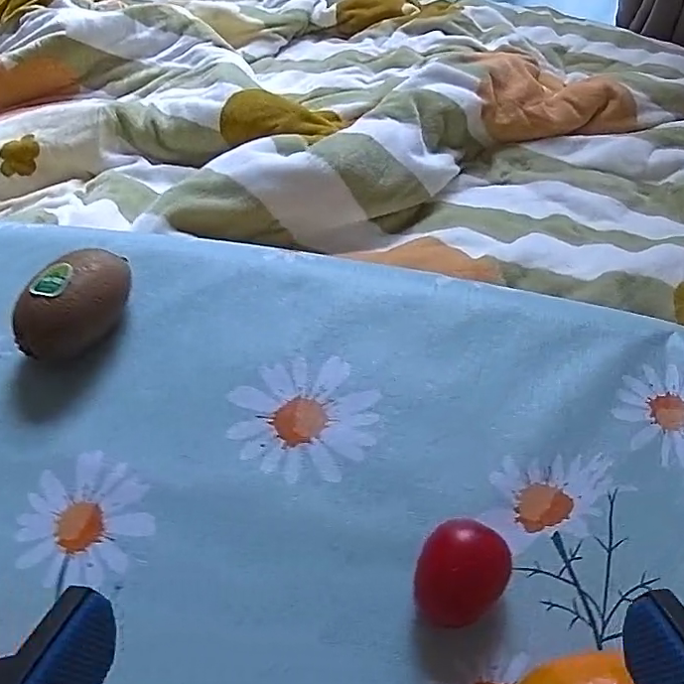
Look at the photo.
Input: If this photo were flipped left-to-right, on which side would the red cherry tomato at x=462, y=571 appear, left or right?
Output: left
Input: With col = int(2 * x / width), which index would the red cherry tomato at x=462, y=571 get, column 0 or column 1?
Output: column 1
